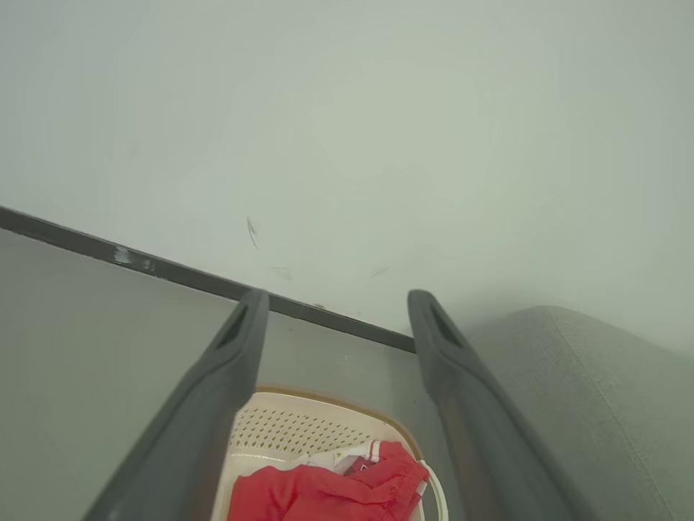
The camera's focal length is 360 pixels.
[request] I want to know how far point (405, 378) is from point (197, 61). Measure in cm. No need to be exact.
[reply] 69
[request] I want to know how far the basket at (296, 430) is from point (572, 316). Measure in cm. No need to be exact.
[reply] 49
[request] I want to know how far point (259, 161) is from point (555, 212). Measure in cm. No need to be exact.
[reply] 50
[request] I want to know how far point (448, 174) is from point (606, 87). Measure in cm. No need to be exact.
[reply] 24
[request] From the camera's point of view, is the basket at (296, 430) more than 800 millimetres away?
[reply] No
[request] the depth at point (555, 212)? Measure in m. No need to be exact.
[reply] 0.61
